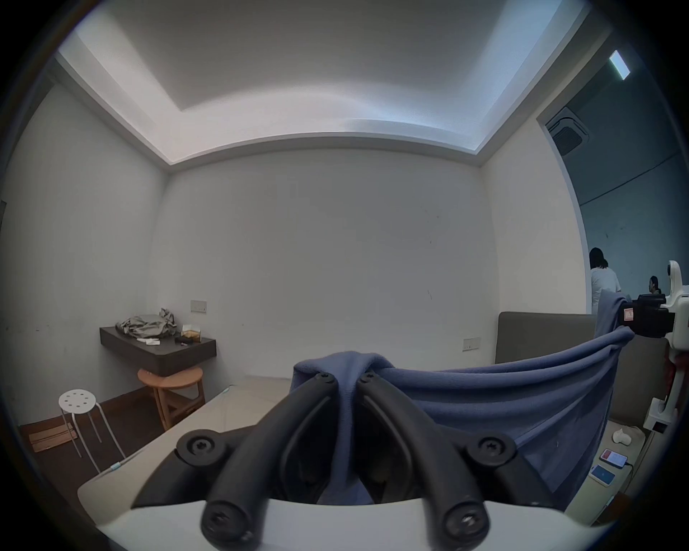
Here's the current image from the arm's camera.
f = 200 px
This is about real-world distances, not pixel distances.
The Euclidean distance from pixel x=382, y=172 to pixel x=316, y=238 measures 0.77 metres.
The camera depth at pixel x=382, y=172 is 1.50 metres.
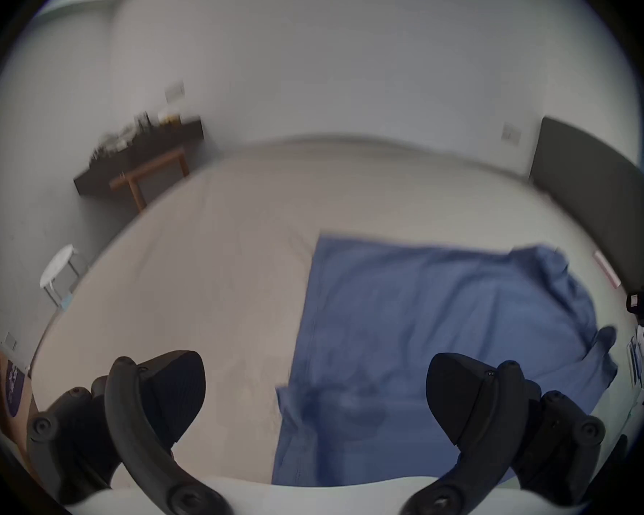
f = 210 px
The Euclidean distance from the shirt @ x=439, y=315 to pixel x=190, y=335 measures 0.34 metres.
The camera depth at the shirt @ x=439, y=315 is 0.25 metres.
